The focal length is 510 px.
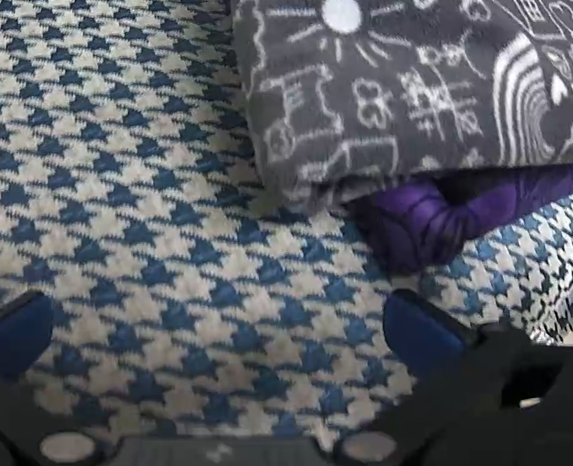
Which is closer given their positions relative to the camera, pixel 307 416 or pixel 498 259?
pixel 307 416

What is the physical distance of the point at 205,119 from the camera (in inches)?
10.56

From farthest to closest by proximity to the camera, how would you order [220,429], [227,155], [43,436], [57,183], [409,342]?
[227,155] > [57,183] > [220,429] > [409,342] > [43,436]

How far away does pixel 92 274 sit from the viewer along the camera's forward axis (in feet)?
0.690

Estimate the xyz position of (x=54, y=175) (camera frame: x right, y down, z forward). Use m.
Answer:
(-0.112, -0.026, 0.230)

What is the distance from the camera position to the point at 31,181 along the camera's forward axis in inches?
8.86

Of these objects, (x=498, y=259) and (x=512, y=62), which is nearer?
(x=512, y=62)

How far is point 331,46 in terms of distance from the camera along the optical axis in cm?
18.7

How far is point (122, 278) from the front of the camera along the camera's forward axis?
214 mm

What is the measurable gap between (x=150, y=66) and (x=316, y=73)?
0.457ft

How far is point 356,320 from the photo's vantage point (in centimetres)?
23.4

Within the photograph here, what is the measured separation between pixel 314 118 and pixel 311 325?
3.75 inches

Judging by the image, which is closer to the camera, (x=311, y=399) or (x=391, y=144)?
(x=391, y=144)

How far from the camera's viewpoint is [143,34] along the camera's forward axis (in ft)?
0.956

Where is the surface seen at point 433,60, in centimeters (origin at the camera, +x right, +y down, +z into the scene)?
(5.9, -6.6, 18.8)

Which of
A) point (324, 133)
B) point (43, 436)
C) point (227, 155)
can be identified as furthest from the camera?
point (227, 155)

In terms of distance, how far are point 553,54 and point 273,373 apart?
0.622 ft

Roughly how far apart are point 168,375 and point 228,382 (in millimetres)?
25

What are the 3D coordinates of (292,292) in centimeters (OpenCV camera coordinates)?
(0.3, 2.7, 23.1)

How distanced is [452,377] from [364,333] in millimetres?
152

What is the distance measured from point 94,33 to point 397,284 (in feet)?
0.751

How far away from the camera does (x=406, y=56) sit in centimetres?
19.0

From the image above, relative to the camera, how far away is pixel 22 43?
0.267 meters
